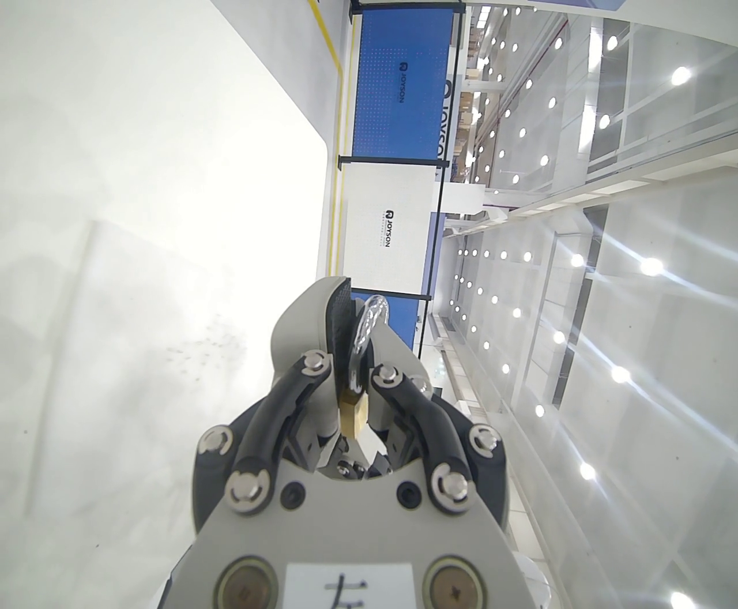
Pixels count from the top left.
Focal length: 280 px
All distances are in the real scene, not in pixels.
Straight-line distance, the spot at pixel [415, 102] to the spot at pixel [338, 2]: 1.09 meters.
In camera coordinates, the spot at pixel [338, 2] has a depth of 2.22 meters.
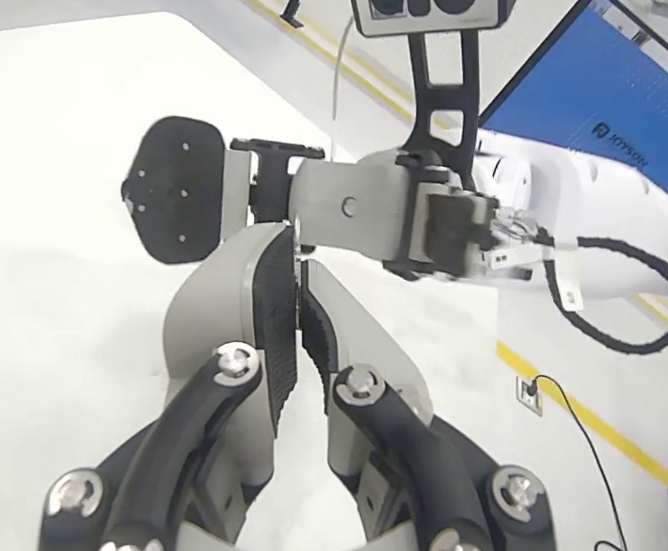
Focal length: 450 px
Straight-line distance, the spot at pixel [457, 415] to the spot at pixel [64, 350]: 0.32 meters.
In camera coordinates, the spot at pixel [47, 49] has a depth of 0.40 meters.
